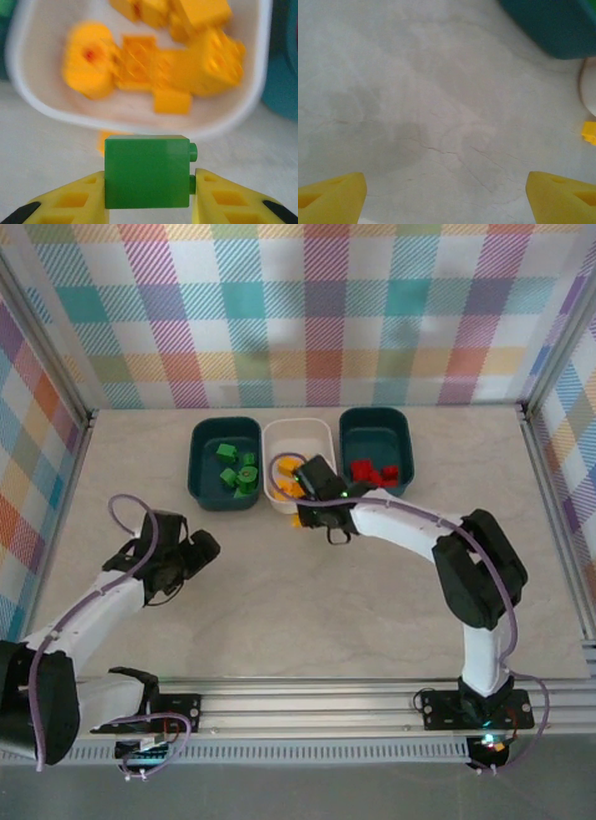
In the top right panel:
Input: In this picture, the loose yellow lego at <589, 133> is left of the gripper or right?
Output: To grasp the loose yellow lego at <589, 133>, the jaws have to slide right.
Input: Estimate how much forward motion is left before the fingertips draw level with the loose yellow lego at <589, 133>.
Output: Depth-wise, along the approach, the loose yellow lego at <589, 133> lies in front of the fingers by 0.130 m.
